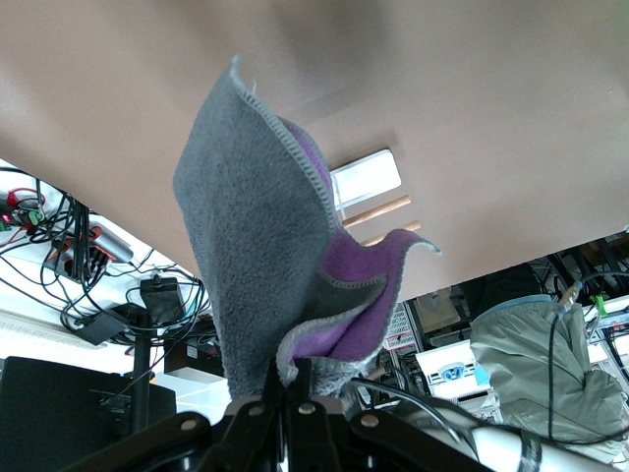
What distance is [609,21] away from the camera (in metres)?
0.514

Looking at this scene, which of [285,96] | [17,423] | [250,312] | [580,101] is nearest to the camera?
[250,312]

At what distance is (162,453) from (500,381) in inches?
63.73

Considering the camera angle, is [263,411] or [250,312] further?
[250,312]

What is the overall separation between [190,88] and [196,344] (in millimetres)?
932

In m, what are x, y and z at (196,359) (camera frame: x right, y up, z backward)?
(-0.382, -0.385, -1.197)

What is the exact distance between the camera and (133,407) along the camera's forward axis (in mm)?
1000

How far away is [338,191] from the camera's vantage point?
0.695m

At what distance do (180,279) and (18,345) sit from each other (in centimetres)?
45.1

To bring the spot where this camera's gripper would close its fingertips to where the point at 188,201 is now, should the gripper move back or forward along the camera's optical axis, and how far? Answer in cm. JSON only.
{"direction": "forward", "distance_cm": 2.2}

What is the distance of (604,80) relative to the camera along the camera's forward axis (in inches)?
23.60

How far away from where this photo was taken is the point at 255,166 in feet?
0.553

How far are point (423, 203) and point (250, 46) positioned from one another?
0.479 meters

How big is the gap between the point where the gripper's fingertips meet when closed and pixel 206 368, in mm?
1179

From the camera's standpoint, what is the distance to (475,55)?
51.8cm

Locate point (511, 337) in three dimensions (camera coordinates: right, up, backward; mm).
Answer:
(751, -387, -1458)

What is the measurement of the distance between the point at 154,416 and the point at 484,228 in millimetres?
1064

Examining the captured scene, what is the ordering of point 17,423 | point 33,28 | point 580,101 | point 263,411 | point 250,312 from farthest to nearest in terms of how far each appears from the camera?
point 17,423 → point 580,101 → point 33,28 → point 250,312 → point 263,411

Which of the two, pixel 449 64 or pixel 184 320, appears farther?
pixel 184 320

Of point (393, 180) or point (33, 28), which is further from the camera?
point (393, 180)

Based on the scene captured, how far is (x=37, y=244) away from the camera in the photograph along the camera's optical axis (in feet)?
2.270

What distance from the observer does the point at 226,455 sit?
89mm

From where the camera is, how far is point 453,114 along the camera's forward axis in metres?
0.601

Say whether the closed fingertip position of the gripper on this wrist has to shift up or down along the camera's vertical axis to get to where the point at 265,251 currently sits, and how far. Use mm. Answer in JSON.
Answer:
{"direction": "up", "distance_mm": 54}

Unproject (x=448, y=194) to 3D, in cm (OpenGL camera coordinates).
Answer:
(27.0, 8.9, -78.0)

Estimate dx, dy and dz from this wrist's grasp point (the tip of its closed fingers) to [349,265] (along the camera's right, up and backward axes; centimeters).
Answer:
(2.7, 4.6, -2.1)

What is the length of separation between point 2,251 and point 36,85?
15.18 inches
